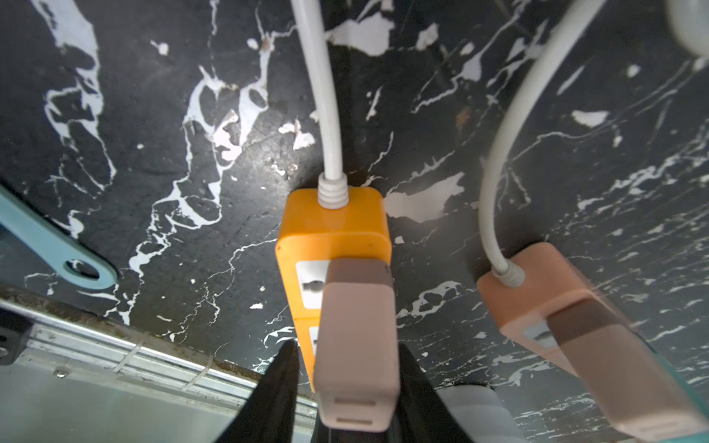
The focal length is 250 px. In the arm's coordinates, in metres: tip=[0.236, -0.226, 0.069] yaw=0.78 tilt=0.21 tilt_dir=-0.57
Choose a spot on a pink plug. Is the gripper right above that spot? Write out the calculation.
Pink plug: at (357, 345)
Where the gripper would land: (347, 357)
Gap right in the picture ≈ 0.003 m
Gap up in the picture ≈ 0.021 m
Picture right, in the arm's axes = (cos(yaw), sin(yaw)) = (cos(0.78), sin(0.78)) = (0.711, 0.703)
Picture up, in the arm's axes = (-sin(yaw), cos(yaw)) = (-0.703, 0.711)
Move = gap right * picture right + gap up * picture up = 0.003 * (0.711, 0.703) + 0.021 * (-0.703, 0.711) = (-0.013, 0.017) m
Target = tip + move = (0.236, -0.226) + (-0.013, 0.017) = (0.223, -0.209) m
Length of the move = sqrt((-0.013)^2 + 0.017^2) = 0.021 m
Lined up (within 0.02 m)? 0.021 >= 0.02, so no
